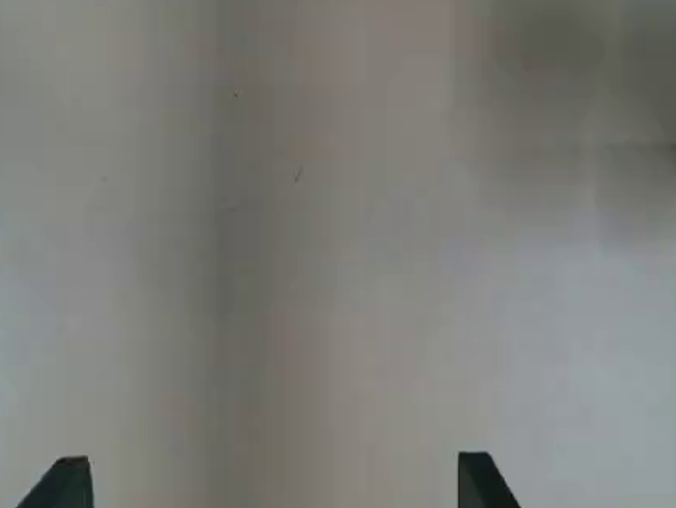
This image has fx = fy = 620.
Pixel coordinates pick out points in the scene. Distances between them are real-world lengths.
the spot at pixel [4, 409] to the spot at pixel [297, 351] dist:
308 millimetres
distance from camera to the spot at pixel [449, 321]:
629 millimetres
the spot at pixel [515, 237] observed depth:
622 millimetres
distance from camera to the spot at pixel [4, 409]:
626 millimetres
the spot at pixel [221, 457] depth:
637 millimetres
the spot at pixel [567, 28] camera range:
601 millimetres
